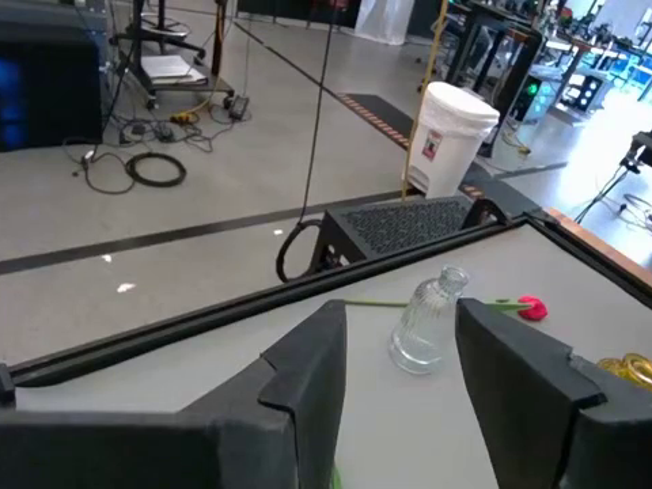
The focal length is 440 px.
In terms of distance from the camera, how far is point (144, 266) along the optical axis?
172.5 centimetres

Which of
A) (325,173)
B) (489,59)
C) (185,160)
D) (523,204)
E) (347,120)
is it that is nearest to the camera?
(185,160)

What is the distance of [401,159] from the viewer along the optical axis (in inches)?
123.40

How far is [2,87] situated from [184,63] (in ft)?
4.075

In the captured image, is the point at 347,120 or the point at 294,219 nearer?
the point at 294,219

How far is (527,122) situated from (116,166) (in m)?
4.149

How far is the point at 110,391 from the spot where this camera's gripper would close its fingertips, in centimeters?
36.2

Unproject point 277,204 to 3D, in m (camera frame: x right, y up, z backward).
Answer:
(-0.243, 0.206, -2.293)

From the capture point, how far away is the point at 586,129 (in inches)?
195.78

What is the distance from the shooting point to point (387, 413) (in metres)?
0.440

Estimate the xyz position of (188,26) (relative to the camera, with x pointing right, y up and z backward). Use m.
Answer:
(-1.163, 1.853, -3.826)

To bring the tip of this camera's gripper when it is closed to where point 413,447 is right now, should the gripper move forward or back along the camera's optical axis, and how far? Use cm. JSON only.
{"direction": "forward", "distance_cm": 30.8}

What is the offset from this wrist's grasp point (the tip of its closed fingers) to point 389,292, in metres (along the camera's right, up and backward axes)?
(0.068, -0.045, -0.482)

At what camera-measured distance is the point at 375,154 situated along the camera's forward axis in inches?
121.52

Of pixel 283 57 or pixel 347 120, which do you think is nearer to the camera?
pixel 347 120

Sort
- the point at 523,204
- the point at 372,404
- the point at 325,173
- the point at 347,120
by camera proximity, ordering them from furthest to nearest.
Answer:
the point at 347,120 → the point at 523,204 → the point at 325,173 → the point at 372,404

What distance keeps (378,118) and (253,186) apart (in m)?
1.645

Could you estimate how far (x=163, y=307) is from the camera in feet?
5.208

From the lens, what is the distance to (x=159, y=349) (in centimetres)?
43.5

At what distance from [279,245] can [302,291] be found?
4.922 ft

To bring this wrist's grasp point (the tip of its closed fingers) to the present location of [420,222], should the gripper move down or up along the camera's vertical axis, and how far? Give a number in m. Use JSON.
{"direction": "up", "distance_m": 0.088}

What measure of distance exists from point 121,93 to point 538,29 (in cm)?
296.7

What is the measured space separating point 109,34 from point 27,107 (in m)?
0.587

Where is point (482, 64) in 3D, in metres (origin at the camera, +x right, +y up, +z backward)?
(1.627, 1.864, -4.445)

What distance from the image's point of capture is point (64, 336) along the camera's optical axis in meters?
1.411

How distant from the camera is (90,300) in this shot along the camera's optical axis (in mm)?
1539

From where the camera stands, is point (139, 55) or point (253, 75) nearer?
point (139, 55)
